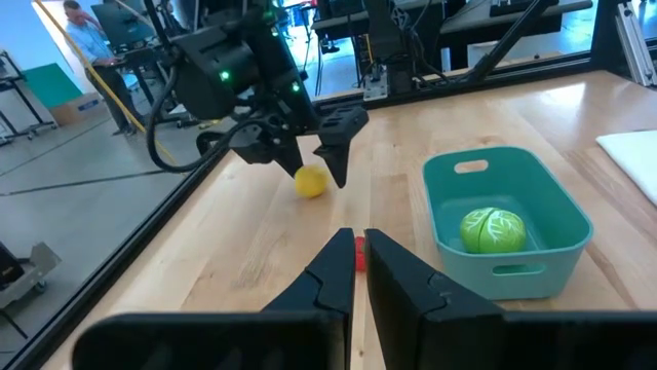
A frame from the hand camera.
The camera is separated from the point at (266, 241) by 38.7 cm.
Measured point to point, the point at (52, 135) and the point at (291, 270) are 644.5 cm apart.
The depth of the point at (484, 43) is 92.2 cm.
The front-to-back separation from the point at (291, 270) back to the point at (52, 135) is 474.8 cm.
